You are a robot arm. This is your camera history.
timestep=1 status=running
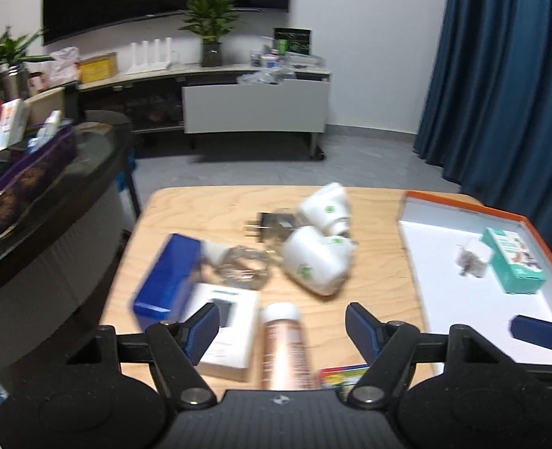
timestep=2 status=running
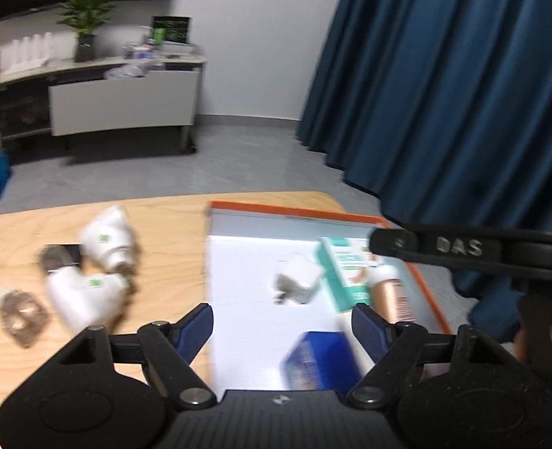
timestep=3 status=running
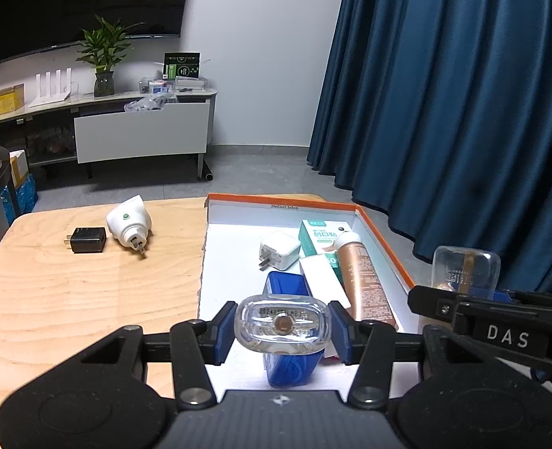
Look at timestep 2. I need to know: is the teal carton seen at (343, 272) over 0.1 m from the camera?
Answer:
Yep.
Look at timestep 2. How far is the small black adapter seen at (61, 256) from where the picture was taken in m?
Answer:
0.235 m.
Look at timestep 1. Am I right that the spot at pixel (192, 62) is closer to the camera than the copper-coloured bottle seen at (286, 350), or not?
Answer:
Nope.
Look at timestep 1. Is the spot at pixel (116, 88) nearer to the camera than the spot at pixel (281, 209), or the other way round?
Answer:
The spot at pixel (281, 209).
